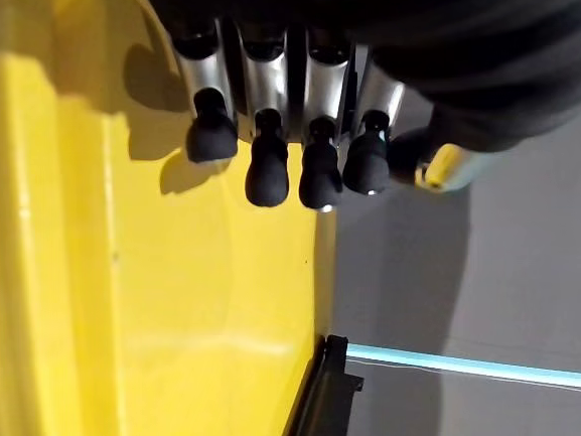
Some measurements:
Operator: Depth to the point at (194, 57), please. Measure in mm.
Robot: 86 millimetres
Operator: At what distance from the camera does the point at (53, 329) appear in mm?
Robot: 83 millimetres
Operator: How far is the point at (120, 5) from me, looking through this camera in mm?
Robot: 96 millimetres
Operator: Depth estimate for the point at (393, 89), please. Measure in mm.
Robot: 92 millimetres
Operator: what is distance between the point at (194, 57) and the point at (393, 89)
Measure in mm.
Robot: 55 millimetres
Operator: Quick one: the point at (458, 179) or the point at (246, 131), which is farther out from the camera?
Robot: The point at (246, 131)
